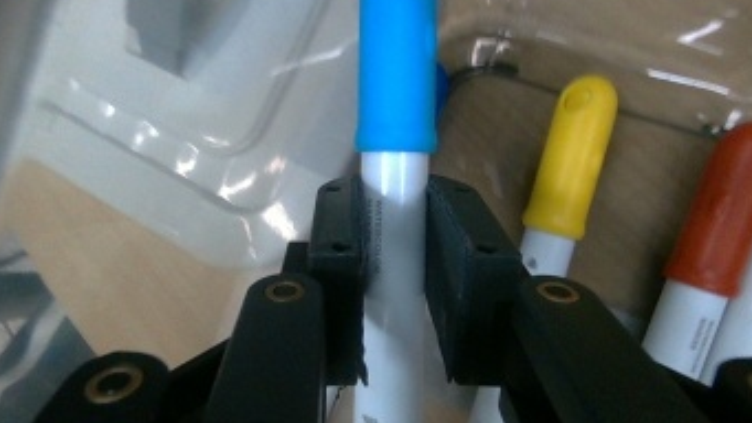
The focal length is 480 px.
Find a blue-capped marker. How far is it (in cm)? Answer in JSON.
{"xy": [395, 133], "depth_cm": 9.9}
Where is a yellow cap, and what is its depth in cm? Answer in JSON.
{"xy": [587, 102], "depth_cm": 13.5}
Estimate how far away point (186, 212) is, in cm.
18.5
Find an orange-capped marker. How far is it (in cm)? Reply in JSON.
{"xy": [711, 254], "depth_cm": 12.9}
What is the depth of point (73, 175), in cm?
19.9
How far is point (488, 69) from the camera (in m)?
0.162
